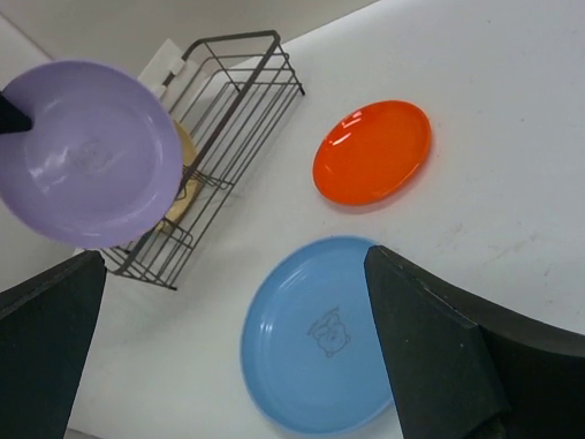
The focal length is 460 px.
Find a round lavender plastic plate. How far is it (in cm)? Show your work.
Position in the image: (90, 178)
Endpoints: (54, 239), (117, 69)
Span in pixels = √((117 − 54)² + (239 − 69)²) = 181 px
Actual span ≈ 18.7 cm
Distance from the camera = focal length × actual span / span in pixels = 460 × 18.7 / 181 = 47.5 cm
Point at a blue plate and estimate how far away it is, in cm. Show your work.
Position in the image: (314, 376)
Endpoints: (301, 249), (323, 435)
Span in pixels = √((323 − 301)² + (435 − 249)²) = 187 px
Actual span ≈ 18.9 cm
Distance from the camera = focal length × actual span / span in pixels = 460 × 18.9 / 187 = 46.5 cm
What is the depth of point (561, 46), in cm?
46.7
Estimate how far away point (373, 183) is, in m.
0.517
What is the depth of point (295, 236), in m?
0.558
